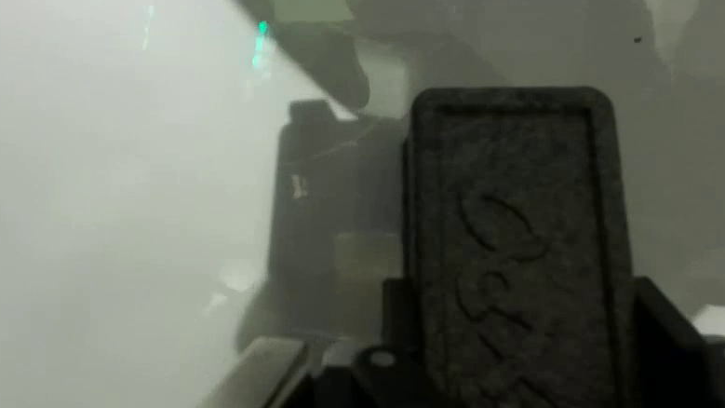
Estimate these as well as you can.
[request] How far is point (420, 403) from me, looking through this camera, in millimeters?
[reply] 102
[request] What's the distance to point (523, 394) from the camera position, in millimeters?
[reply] 142
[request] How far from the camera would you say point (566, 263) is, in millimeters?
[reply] 154
